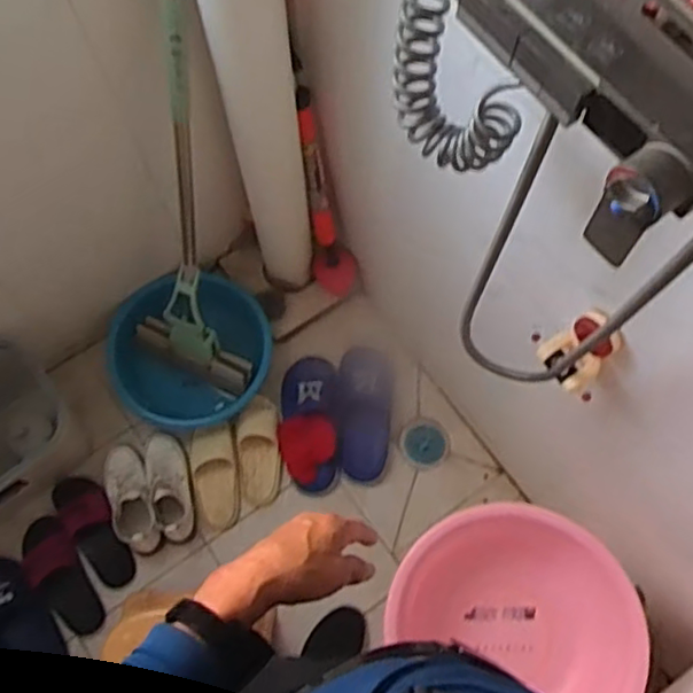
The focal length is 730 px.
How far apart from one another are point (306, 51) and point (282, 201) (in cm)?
28.9

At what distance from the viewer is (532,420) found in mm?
1582

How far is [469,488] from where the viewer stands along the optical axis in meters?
1.601

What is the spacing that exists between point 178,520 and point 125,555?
15.2cm

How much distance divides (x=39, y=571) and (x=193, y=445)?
39.0cm

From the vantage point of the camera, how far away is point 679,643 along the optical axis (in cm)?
120.2

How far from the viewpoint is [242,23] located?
95.8 centimetres

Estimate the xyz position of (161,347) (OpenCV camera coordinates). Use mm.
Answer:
(-418, 1, 1657)

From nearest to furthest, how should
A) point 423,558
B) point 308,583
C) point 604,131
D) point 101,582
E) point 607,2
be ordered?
point 607,2 < point 604,131 < point 308,583 < point 423,558 < point 101,582

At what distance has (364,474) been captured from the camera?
5.144 feet

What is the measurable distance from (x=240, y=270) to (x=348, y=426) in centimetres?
44.9

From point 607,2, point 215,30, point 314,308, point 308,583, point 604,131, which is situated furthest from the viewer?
point 314,308

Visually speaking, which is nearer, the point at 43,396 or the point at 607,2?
the point at 607,2

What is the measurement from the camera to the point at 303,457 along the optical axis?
1.578 meters

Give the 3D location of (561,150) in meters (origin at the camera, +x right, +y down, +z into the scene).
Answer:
(0.255, -0.232, 0.871)

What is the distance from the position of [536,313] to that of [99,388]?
1.061 m

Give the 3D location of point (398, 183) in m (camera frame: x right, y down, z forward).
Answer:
(0.103, -0.322, 1.446)

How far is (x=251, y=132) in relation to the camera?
1203 mm

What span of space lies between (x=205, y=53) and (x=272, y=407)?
2.619ft

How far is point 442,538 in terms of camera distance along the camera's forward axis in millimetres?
1144

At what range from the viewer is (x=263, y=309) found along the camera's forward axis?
65.65 inches

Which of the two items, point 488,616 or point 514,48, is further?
point 488,616

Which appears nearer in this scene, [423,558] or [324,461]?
[423,558]
